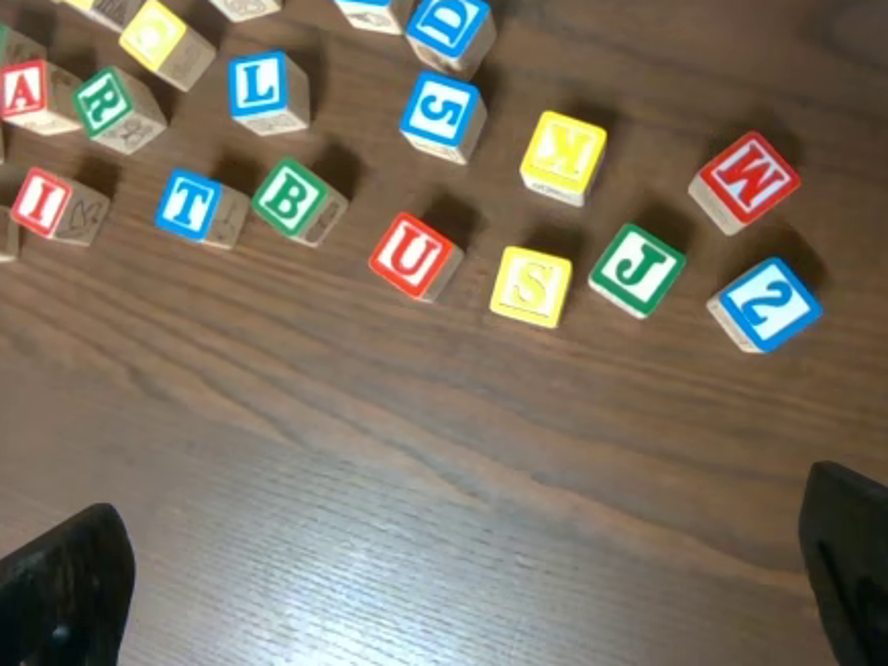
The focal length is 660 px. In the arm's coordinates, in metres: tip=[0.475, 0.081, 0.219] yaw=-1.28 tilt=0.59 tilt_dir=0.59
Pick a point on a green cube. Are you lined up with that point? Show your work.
Green cube: at (640, 265)
Spot straight below the gripper: (534, 430)
Gap right in the image: about 0.047 m
Gap up in the image: about 0.071 m
Image right, in the arm's axes = (cos(yaw), sin(yaw)) = (cos(-1.28), sin(-1.28)) = (0.287, -0.958)
Image up, in the arm's axes = (-sin(yaw), cos(yaw)) = (0.958, 0.287)
Move = gap right * image right + gap up * image up = 0.047 * (0.287, -0.958) + 0.071 * (0.958, 0.287) = (0.082, -0.025) m
New position = tip + move = (0.475, 0.081) + (0.082, -0.025) = (0.557, 0.056) m
Distance to move = sqrt(0.082^2 + (-0.025)^2) = 0.086 m
Lined up (within 0.02 m)? 0.086 >= 0.02, so no
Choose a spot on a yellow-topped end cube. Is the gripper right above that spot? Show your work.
Yellow-topped end cube: at (532, 288)
Spot straight below the gripper: (534, 430)
Gap right in the image: about 0.002 m
Gap up in the image: about 0.063 m
Image right, in the arm's axes = (cos(yaw), sin(yaw)) = (cos(-1.28), sin(-1.28)) = (0.287, -0.958)
Image up, in the arm's axes = (-sin(yaw), cos(yaw)) = (0.958, 0.287)
Move = gap right * image right + gap up * image up = 0.002 * (0.287, -0.958) + 0.063 * (0.958, 0.287) = (0.061, 0.016) m
New position = tip + move = (0.475, 0.081) + (0.061, 0.016) = (0.536, 0.097) m
Distance to move = sqrt(0.061^2 + 0.016^2) = 0.063 m
Lined up (within 0.02 m)? 0.063 >= 0.02, so no
